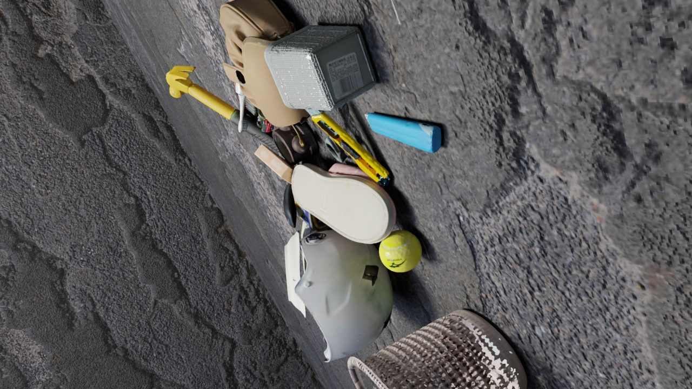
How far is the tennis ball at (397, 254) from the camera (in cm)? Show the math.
Opposite edges: (378, 250), (422, 250)
Real size parallel to the image plane ~ 6.8 cm
Apparent size = 422 - 378 = 44 px
Focal length ~ 500 px
Distance = focal length * real size / apparent size = 500 * 6.8 / 44 = 77.3 cm
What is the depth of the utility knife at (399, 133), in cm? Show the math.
Opposite edges: (368, 123), (442, 138)
Real size parallel to the image plane ~ 9.4 cm
Apparent size = sqrt((442 - 368)**2 + (138 - 123)**2) = 76 px
Distance = focal length * real size / apparent size = 500 * 9.4 / 76 = 61.8 cm
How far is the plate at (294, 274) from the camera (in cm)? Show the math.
Opposite edges: (297, 232), (303, 316)
Real size parallel to the image plane ~ 16.9 cm
Apparent size = sqrt((303 - 297)**2 + (316 - 232)**2) = 84 px
Distance = focal length * real size / apparent size = 500 * 16.9 / 84 = 100.6 cm
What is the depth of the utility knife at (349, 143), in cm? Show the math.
Opposite edges: (311, 109), (389, 184)
Real size parallel to the image plane ~ 15.6 cm
Apparent size = sqrt((389 - 311)**2 + (184 - 109)**2) = 108 px
Distance = focal length * real size / apparent size = 500 * 15.6 / 108 = 72.2 cm
